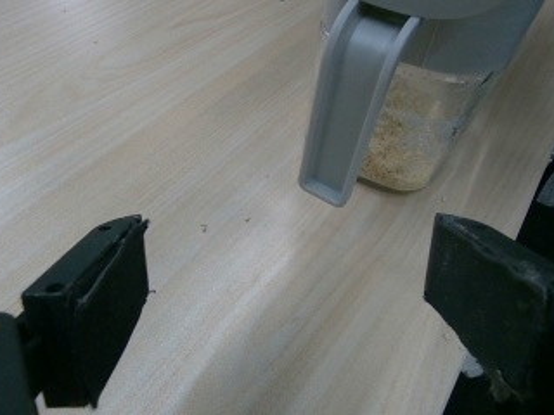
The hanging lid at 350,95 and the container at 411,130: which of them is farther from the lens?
the container
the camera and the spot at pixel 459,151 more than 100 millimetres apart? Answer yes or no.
yes
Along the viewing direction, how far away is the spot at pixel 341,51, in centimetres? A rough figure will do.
12 centimetres
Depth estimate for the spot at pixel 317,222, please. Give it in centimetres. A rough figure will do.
18 centimetres
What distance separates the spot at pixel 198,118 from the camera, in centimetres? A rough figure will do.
22 centimetres
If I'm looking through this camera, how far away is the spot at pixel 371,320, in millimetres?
149 millimetres
